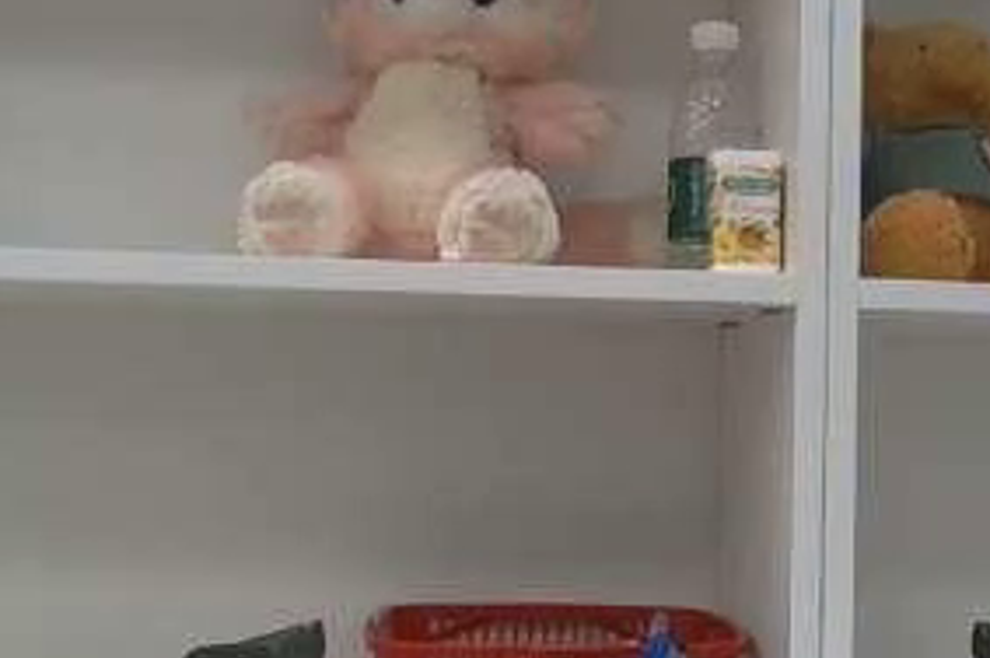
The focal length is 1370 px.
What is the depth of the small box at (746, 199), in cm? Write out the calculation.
True size: about 7.1 cm
Opposite edges: (746, 152), (746, 267)
Apparent size = 267 - 152 = 115 px
Distance from the camera = focal length * true size / apparent size = 1370 * 7.1 / 115 = 84.6 cm
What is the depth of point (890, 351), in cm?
106.4
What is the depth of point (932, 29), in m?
0.994
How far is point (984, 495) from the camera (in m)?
1.066
